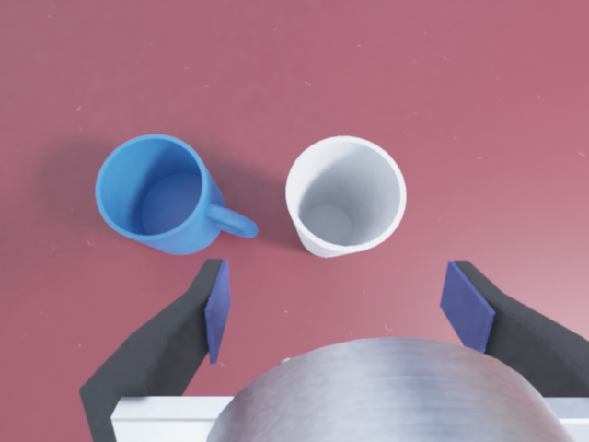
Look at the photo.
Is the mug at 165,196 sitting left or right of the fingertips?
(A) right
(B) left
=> (B)
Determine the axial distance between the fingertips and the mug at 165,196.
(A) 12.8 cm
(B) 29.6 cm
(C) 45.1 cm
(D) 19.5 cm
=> (D)
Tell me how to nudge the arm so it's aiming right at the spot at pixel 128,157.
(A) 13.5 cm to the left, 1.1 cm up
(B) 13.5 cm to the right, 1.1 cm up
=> (A)
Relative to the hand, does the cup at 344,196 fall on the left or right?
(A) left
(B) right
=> (B)
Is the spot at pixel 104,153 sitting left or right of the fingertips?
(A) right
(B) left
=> (B)
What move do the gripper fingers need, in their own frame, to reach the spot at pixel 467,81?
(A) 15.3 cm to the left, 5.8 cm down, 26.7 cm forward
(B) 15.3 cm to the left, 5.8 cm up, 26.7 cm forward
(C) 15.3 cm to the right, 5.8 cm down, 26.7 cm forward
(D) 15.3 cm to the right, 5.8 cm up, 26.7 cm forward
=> (D)
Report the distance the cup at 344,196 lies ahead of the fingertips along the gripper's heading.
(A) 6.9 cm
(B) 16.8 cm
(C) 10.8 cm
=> (B)
